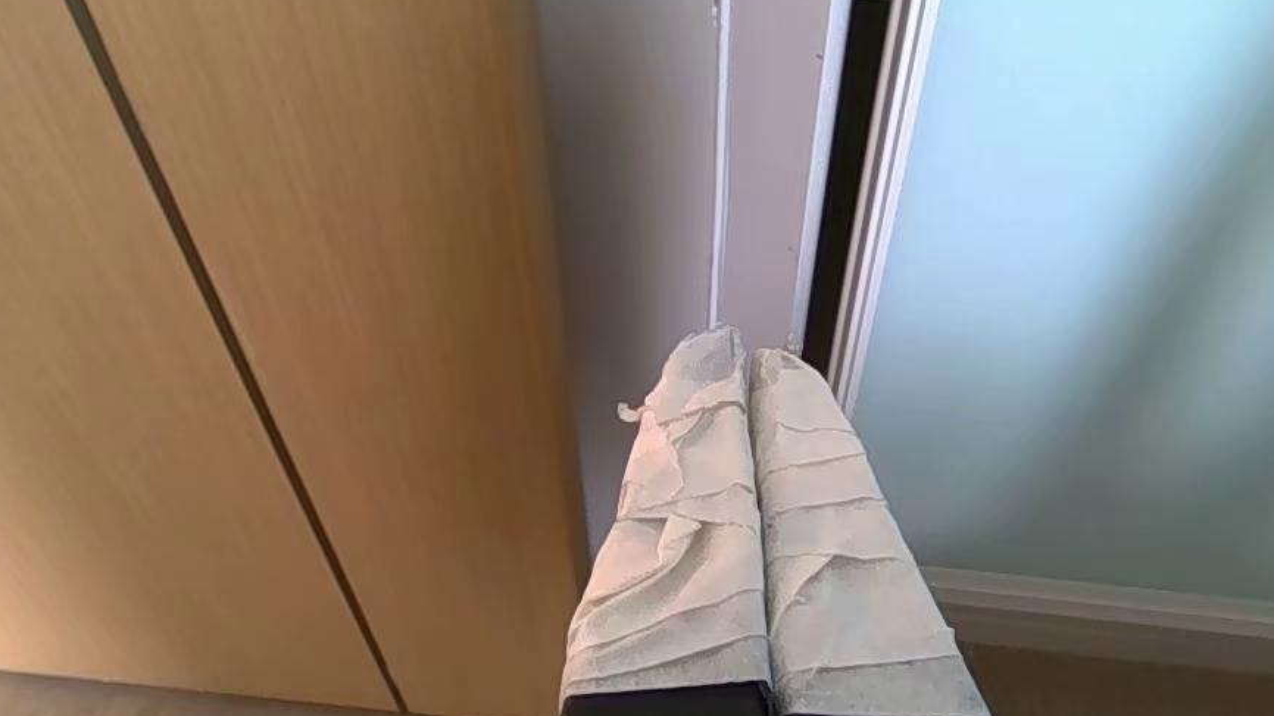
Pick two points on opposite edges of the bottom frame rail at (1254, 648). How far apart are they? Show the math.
Real size ≈ 6.0 cm
Opposite edges: (1251, 675), (1260, 605)
Size in pixels = √((1260 − 1251)² + (675 − 605)²) = 71 px
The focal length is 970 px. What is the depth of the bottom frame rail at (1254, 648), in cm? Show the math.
Depth = focal length × real size ÷ size in pixels = 970 × 6.0 ÷ 71 = 82.0 cm
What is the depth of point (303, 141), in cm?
37.4
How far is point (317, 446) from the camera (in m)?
0.519
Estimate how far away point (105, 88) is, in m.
0.364
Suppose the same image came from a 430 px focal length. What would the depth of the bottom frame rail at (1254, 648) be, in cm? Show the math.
Depth = focal length × real size ÷ size in pixels = 430 × 6.0 ÷ 71 = 36.3 cm
